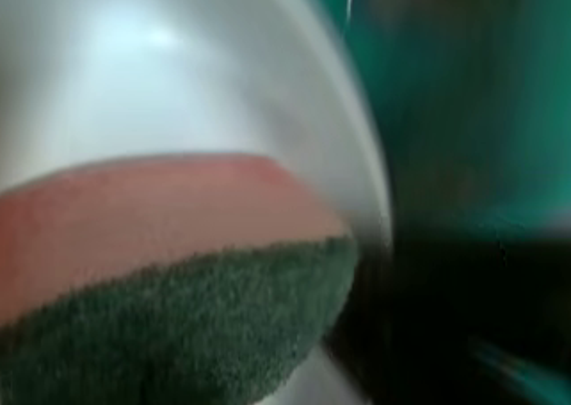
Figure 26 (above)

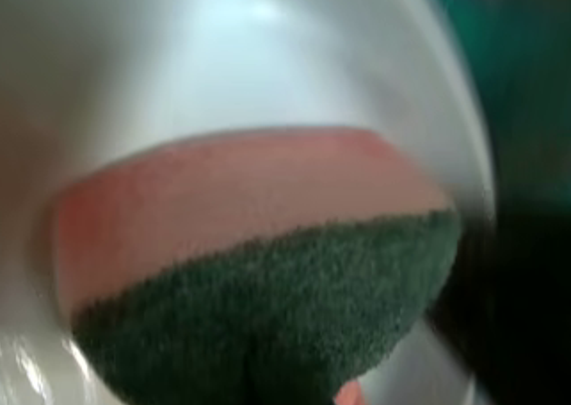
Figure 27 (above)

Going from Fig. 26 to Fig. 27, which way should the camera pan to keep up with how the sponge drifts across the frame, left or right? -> right
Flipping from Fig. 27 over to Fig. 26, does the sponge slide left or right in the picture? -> left
